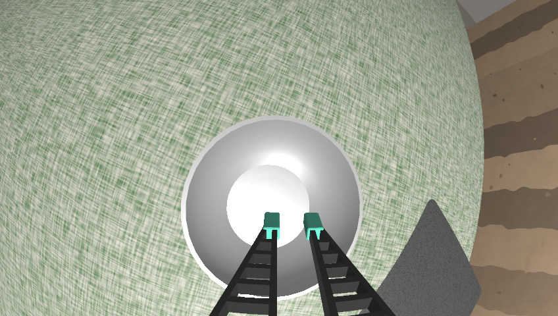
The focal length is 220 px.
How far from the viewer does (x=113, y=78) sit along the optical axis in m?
0.144

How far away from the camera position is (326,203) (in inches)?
6.70

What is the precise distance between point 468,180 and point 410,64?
20.8 centimetres

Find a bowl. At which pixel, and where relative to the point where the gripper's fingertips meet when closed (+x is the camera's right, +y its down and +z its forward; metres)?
[269,181], offset (-0.015, -0.018, 0.041)

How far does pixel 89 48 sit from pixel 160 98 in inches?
4.22

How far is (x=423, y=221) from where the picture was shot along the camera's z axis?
0.711 feet

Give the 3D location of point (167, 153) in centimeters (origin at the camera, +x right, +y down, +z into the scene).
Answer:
(-8.5, -0.3, 15.3)

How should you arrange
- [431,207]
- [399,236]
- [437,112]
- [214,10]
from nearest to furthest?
[214,10], [399,236], [431,207], [437,112]

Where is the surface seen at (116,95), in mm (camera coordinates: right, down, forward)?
(-137, -53, 144)

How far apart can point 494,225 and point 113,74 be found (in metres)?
0.873

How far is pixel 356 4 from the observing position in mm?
235

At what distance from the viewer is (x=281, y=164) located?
0.562ft

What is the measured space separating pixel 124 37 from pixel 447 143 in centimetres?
41.3

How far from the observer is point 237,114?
172 mm

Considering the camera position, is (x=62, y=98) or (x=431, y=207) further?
(x=431, y=207)

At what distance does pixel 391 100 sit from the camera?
0.223 meters

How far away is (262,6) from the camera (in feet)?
0.633

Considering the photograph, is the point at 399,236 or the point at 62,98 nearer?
the point at 62,98
